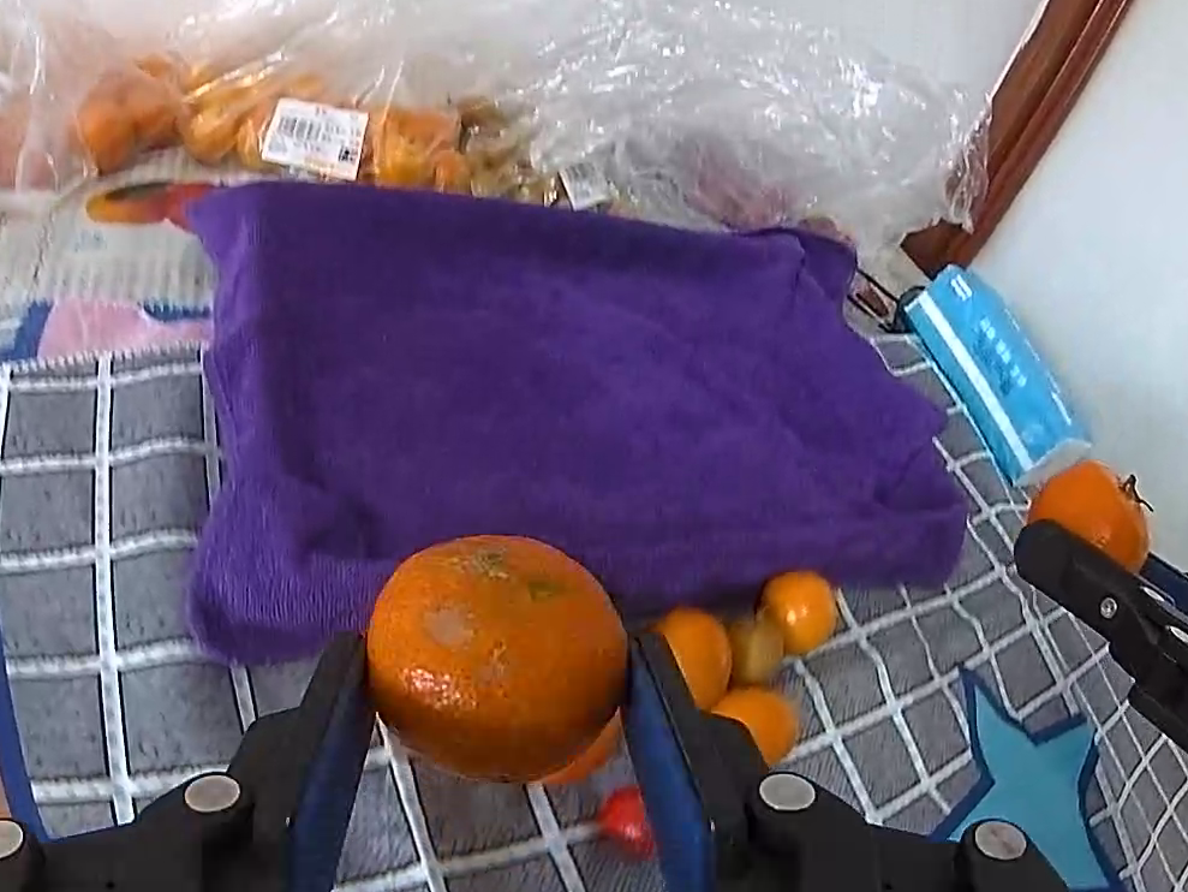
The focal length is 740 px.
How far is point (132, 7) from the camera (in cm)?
35.5
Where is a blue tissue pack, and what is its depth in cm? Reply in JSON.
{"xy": [979, 349], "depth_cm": 43.1}
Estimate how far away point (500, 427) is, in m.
0.304
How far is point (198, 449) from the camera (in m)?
0.248
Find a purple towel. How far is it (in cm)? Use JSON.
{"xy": [666, 403], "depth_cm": 34.6}
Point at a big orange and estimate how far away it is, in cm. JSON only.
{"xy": [499, 647], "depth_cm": 10.3}
